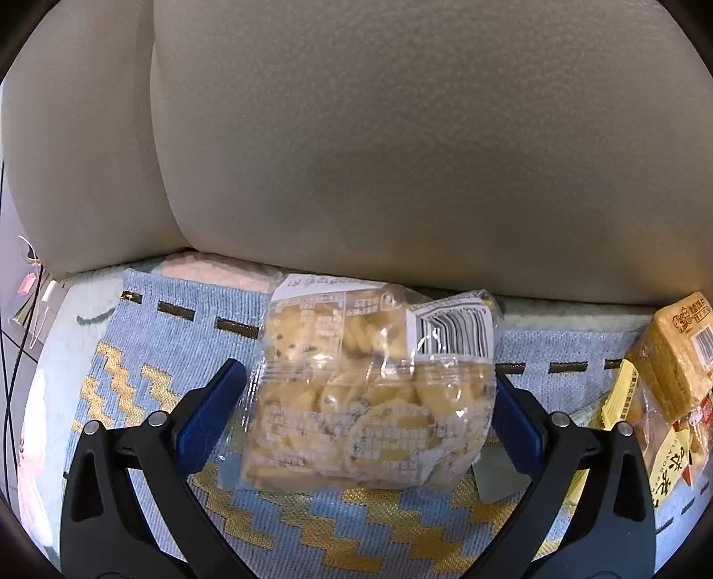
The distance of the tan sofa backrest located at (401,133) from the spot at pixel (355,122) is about 1.4 cm.
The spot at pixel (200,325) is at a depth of 12.7 cm.
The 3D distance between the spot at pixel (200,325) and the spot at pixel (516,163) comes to 15.4 cm.
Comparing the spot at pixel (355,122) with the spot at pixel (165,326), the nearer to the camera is the spot at pixel (355,122).
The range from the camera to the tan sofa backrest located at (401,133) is 6.9 cm.
